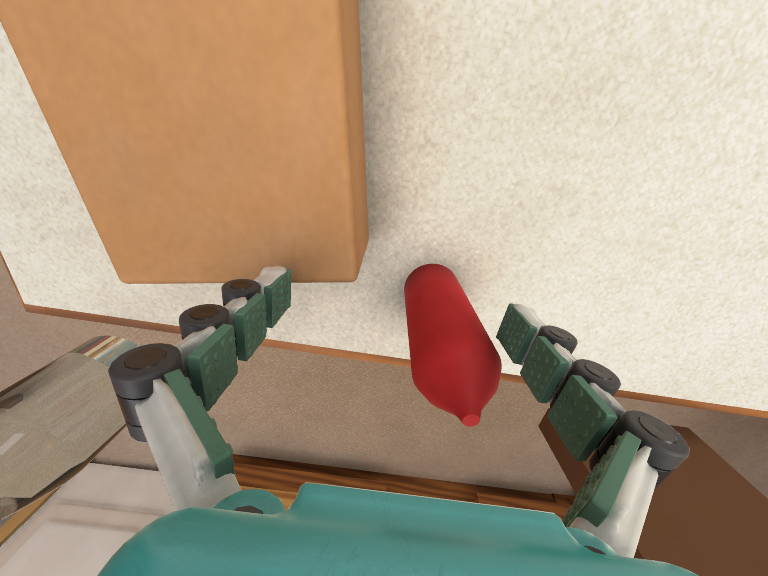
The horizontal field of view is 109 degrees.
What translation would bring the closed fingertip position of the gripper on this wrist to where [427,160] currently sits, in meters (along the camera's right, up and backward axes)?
(0.025, 0.106, -0.059)

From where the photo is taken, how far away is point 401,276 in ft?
0.816

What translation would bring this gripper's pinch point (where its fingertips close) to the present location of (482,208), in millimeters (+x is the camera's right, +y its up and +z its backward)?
(72, 73, -73)

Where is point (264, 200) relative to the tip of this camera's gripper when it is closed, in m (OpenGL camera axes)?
(-0.068, 0.052, 0.013)

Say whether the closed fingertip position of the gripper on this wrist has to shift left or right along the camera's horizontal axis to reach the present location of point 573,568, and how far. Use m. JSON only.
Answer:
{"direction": "right", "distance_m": 0.017}

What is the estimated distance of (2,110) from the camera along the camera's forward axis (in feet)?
0.662

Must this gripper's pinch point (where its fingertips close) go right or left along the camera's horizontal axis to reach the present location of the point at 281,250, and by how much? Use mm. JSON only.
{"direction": "left", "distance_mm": 63}

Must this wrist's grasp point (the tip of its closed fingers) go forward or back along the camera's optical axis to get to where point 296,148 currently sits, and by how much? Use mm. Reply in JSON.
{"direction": "back", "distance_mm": 23}

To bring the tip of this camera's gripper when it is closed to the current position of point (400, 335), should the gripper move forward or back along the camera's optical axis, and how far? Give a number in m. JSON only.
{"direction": "forward", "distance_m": 0.127}

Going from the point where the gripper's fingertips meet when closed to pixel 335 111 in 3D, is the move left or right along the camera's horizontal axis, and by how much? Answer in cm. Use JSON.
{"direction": "left", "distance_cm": 2.9}

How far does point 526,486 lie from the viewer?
5.124 feet

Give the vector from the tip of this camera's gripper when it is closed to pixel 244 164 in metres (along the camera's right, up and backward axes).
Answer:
(-0.074, 0.067, 0.019)

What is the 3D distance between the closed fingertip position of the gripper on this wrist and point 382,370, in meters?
1.144

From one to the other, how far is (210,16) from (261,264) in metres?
0.104

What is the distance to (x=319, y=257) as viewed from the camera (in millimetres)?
148

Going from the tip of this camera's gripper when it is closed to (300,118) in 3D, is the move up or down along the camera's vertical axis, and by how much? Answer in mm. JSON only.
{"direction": "up", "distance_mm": 84}

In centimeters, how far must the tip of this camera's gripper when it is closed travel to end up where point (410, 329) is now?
3.7

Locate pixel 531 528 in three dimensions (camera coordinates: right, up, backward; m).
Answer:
(0.023, -0.038, -0.043)

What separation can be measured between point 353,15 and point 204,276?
0.535 ft

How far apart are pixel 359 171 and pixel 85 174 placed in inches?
5.37
